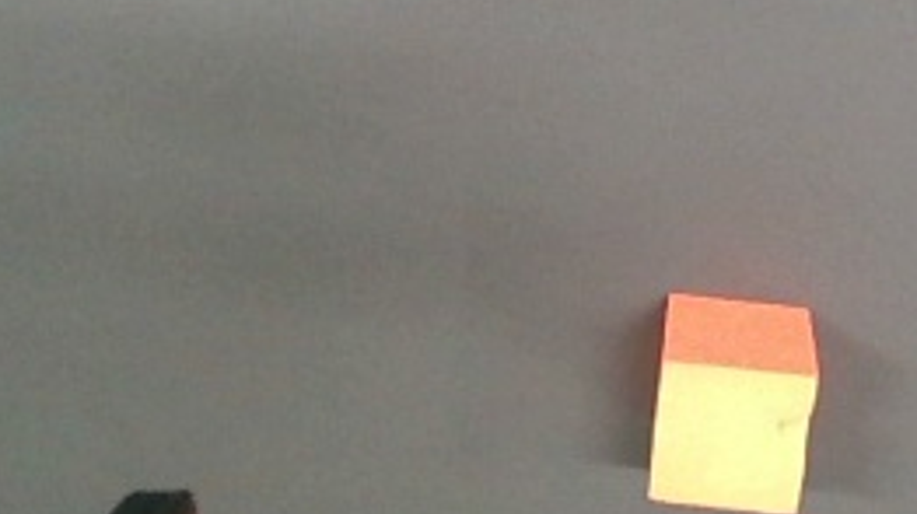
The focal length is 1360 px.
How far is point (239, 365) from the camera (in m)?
0.594
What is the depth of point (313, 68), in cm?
55.7
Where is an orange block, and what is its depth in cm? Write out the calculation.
Location: (740, 372)
Edge pixels: (725, 509), (747, 301)
Span in pixels = √((747 - 725)² + (509 - 301)²) = 209 px
Actual span ≈ 8.4 cm
Depth = focal length × actual span / span in pixels = 1360 × 8.4 / 209 = 54.7 cm
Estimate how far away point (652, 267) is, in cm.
57.5
